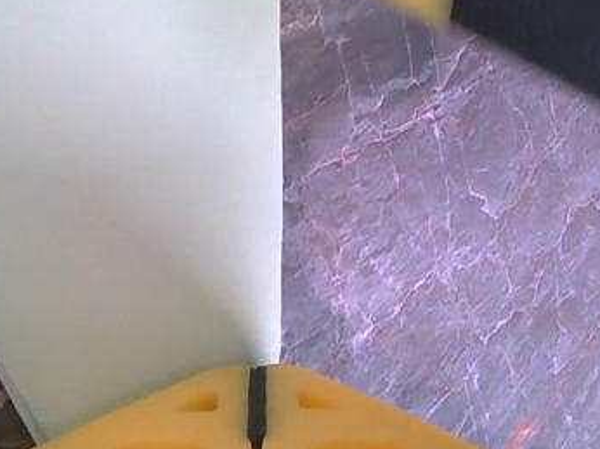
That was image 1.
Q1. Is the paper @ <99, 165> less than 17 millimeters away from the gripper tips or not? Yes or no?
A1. No

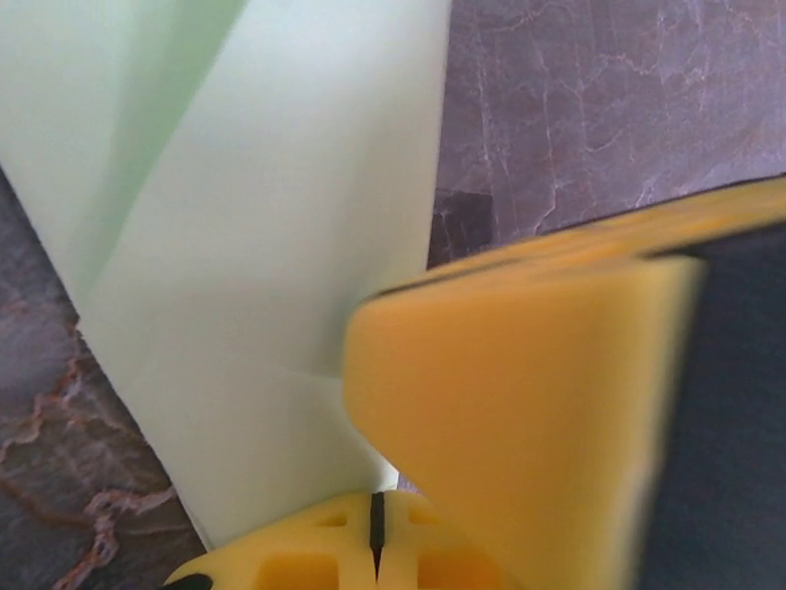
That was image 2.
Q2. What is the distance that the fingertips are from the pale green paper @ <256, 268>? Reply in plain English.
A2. From the end effector fingertips to the pale green paper @ <256, 268> it is 50 millimeters.

